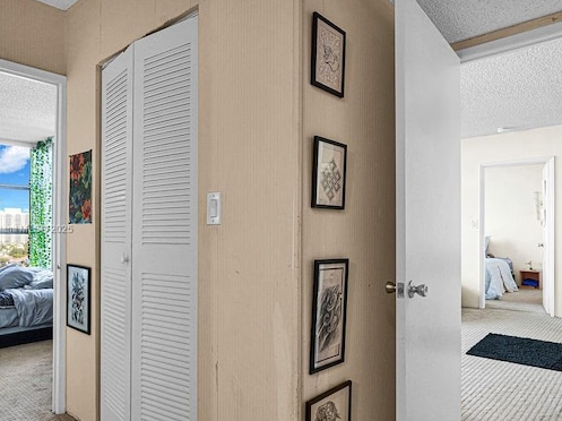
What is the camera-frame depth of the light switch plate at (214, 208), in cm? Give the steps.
Opposite edges: (213, 192), (213, 225)
Real size parallel to the image plane ≈ 12.5 cm
Size in pixels = 225 - 192 = 33 px
Focal length ≈ 430 px
Depth = focal length × real size / size in pixels = 430 × 12.5 / 33 = 162.9 cm
